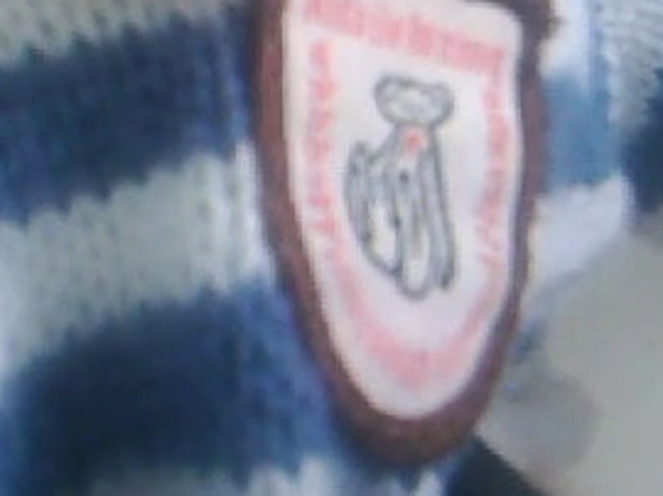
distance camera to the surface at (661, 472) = 28.7 cm
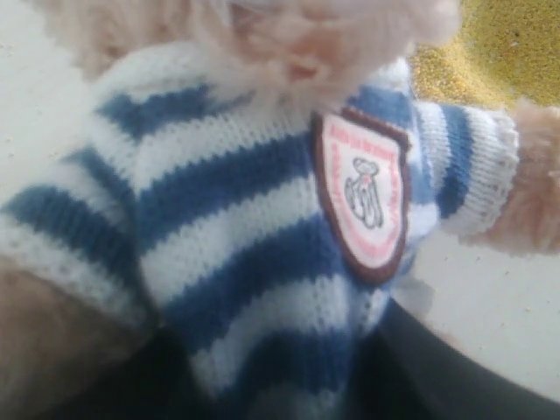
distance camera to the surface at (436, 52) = 35.5 cm
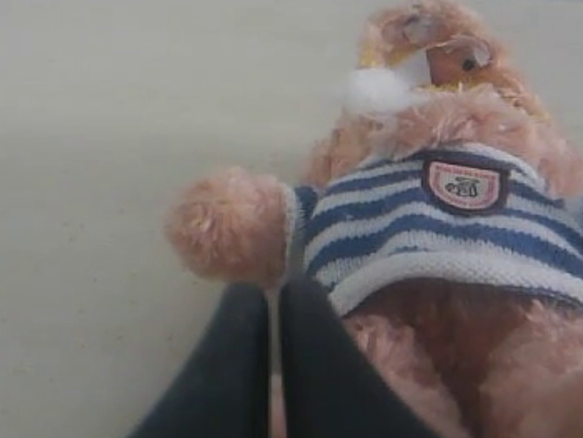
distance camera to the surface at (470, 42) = 37.5 cm
